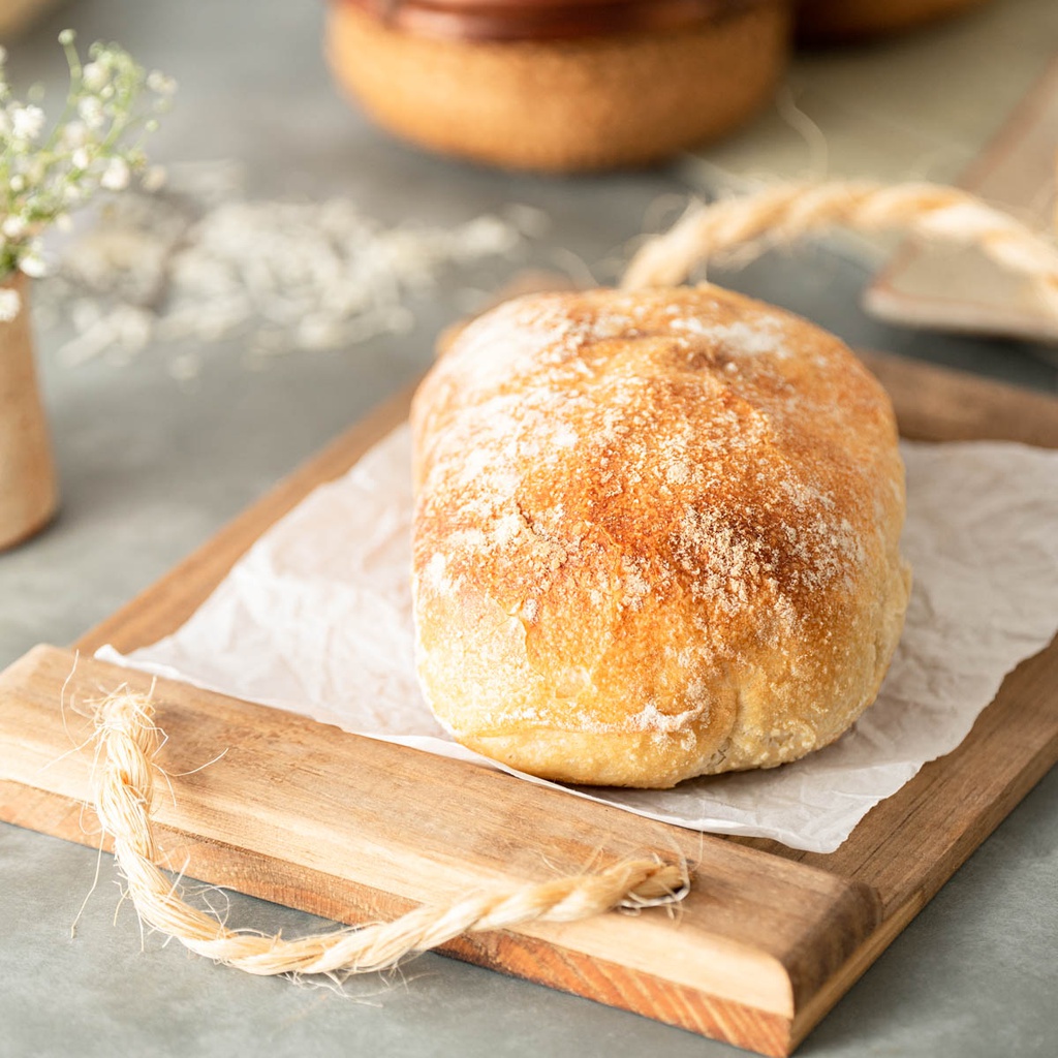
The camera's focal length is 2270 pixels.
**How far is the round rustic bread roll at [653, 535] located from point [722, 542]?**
Roughly 1.9cm

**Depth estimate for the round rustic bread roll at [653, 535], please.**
Roughly 61.2cm

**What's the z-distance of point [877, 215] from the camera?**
Roughly 80.7cm

